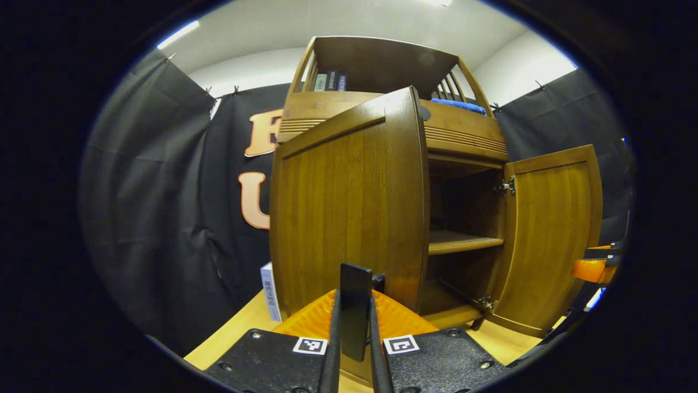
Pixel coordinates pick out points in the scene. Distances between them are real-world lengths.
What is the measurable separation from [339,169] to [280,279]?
0.26 m

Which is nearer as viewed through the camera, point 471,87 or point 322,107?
point 322,107

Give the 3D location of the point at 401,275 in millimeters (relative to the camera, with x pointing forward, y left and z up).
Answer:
(139, -44, -75)

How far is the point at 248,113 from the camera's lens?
89.7cm

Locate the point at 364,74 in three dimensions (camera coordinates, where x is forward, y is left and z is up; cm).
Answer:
(67.3, -6.7, 63.4)

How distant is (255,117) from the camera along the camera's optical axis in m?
0.89

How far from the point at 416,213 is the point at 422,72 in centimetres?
85.5

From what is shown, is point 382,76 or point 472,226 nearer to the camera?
point 472,226

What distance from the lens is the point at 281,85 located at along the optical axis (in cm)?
93.1

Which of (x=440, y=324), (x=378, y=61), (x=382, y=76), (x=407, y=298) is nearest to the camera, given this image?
(x=407, y=298)

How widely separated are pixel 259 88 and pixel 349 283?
1.33 meters

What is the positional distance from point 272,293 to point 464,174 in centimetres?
76.5

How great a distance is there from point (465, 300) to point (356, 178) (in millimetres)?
601

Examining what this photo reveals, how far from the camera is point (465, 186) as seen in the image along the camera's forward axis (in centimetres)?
54.5

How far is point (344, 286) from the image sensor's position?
0.409ft

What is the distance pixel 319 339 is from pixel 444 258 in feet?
2.42

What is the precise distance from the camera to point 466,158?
347 millimetres

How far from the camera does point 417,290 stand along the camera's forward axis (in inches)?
4.86

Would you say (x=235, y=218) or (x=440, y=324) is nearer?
(x=440, y=324)

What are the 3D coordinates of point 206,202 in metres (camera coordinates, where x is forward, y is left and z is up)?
(0.763, 0.747, -0.033)

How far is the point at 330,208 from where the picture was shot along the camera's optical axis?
0.718 feet

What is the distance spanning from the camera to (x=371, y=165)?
0.18 metres

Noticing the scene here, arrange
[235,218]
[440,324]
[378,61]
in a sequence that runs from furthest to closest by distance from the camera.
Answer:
[235,218]
[378,61]
[440,324]
